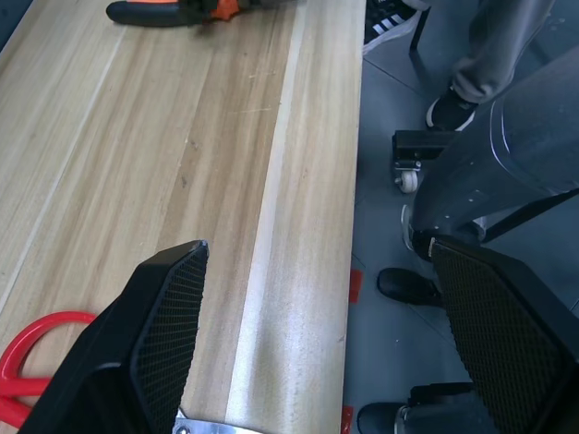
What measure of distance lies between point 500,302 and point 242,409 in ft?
0.46

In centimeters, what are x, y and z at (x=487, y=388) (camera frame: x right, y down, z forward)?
(4.2, 3.7, 7.6)

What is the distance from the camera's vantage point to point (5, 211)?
23.0 centimetres

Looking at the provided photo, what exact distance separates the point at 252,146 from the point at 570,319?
7.77 inches

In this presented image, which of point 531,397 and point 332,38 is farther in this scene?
point 332,38

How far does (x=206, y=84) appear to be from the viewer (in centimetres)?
26.0

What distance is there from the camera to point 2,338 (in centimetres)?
19.7

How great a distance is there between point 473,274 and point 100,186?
0.22 metres

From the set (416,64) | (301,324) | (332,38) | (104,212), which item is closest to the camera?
(301,324)

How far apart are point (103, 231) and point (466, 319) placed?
0.20 metres

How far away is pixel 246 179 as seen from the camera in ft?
0.74

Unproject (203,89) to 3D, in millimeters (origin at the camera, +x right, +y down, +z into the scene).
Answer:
(-61, -91, 259)

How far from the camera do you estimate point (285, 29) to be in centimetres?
27.8

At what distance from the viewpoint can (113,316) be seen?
65 mm

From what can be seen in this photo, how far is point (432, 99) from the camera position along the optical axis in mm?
1164

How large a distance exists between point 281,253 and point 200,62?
0.16 metres

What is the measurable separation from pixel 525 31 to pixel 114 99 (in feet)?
3.04

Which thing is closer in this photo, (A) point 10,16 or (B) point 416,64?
(A) point 10,16

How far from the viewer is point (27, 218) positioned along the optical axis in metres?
0.23

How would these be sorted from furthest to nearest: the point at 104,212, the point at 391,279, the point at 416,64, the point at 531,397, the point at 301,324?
the point at 416,64 > the point at 391,279 > the point at 104,212 > the point at 301,324 > the point at 531,397

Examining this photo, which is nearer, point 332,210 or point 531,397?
point 531,397

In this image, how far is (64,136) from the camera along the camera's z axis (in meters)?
0.25

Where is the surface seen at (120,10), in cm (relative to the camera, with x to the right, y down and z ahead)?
(-13.5, -16.5, 28.8)
